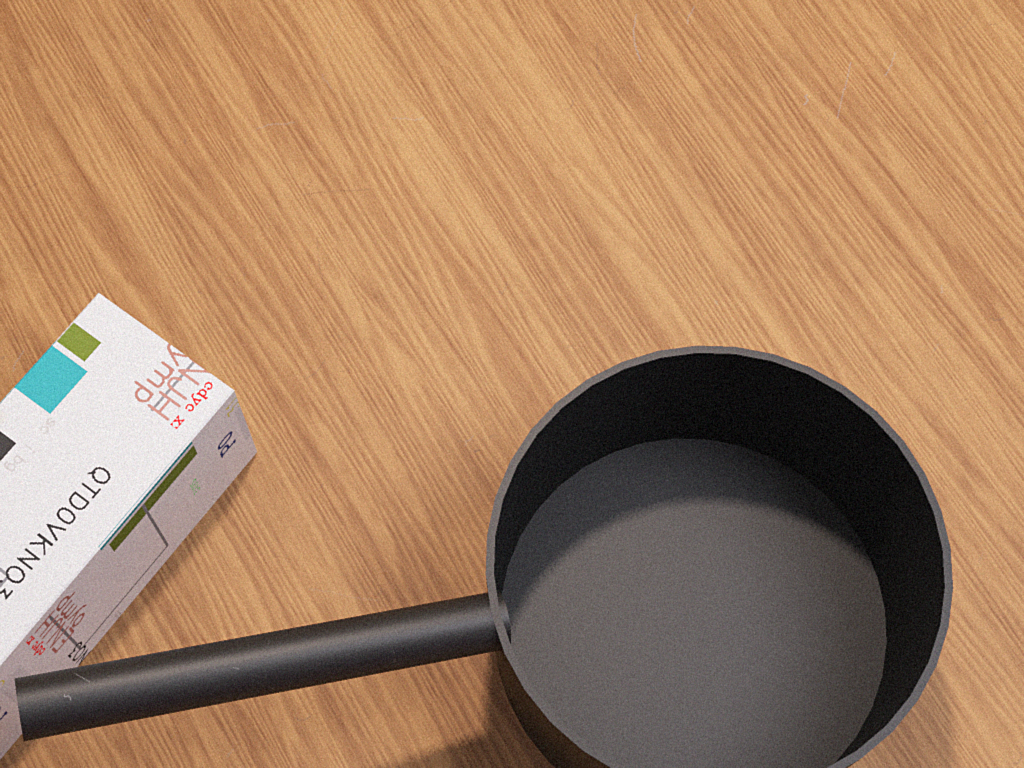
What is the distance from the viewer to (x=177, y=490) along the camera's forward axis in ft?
2.329

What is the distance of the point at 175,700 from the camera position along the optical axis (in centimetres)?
61.6

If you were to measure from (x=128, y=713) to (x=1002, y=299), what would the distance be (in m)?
0.421

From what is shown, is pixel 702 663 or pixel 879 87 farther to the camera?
pixel 879 87

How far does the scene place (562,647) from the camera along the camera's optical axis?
2.408 feet

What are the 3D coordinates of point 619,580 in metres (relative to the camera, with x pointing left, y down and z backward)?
(-0.044, 0.081, -0.744)

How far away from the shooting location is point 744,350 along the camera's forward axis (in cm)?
68.4

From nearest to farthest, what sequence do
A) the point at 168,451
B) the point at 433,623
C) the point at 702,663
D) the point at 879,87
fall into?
the point at 433,623
the point at 168,451
the point at 702,663
the point at 879,87

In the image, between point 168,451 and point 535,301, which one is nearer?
point 168,451

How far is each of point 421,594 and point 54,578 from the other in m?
0.154

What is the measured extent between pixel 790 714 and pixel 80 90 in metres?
0.424

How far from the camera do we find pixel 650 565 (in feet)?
2.450

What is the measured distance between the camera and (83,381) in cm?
69.8

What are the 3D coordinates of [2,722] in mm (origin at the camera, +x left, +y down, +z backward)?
(197, 131, -696)

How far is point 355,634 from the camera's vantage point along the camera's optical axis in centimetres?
63.3

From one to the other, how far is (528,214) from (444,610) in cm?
23.0

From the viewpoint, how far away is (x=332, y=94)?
83.0 centimetres
